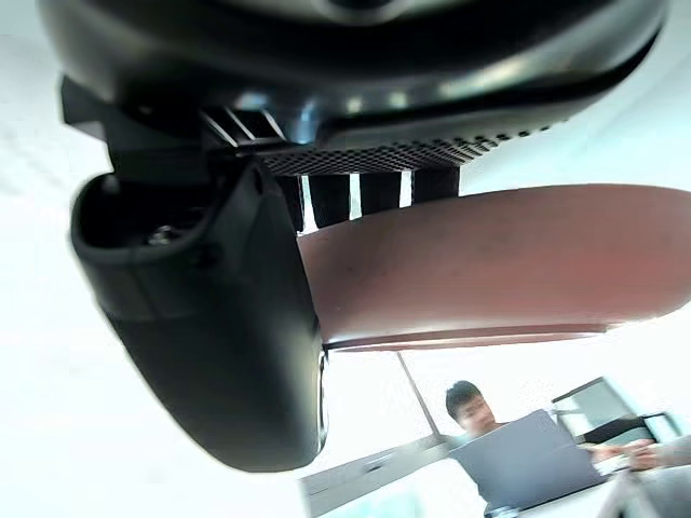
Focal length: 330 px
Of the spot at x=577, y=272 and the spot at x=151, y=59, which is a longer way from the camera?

spot at x=577, y=272

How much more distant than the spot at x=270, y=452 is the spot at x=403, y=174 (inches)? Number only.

1.7

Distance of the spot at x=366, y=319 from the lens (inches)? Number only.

3.8

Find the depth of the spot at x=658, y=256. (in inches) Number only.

3.4

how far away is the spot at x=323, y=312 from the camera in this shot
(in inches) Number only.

3.9

